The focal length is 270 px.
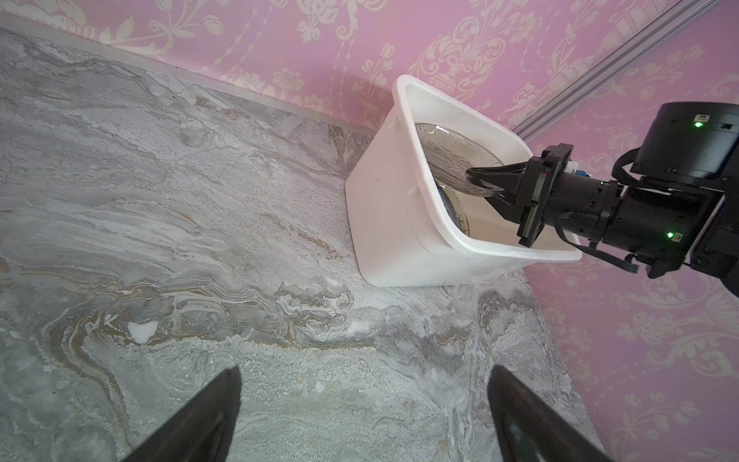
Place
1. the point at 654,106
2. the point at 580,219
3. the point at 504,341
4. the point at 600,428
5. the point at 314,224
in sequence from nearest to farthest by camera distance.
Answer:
the point at 580,219
the point at 314,224
the point at 504,341
the point at 654,106
the point at 600,428

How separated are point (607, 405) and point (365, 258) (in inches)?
25.02

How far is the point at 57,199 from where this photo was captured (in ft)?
0.789

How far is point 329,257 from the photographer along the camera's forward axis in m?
0.376

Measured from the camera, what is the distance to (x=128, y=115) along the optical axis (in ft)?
1.005

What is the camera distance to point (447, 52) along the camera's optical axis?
0.479m

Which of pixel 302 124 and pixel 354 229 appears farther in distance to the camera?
pixel 302 124

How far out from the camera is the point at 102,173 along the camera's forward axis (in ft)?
0.881

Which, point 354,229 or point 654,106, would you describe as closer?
point 354,229

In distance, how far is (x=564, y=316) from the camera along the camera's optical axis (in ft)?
2.144

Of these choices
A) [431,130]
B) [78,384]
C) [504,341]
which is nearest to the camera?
[78,384]

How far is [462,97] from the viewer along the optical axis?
22.86 inches

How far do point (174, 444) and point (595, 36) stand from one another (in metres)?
0.783

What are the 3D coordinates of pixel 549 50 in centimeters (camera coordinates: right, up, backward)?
(35.2, 33.1, -53.0)

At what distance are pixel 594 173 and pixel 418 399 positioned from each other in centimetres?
61.0

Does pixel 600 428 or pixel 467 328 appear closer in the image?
pixel 467 328

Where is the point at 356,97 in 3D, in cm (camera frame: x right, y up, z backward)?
(-2.6, 24.0, -51.4)

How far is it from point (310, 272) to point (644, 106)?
0.730m

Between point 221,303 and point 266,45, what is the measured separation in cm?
34.8

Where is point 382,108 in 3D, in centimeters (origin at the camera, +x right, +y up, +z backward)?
(2.5, 23.6, -55.4)

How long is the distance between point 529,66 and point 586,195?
1.359ft

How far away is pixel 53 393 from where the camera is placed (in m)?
0.195

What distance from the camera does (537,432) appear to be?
0.230ft
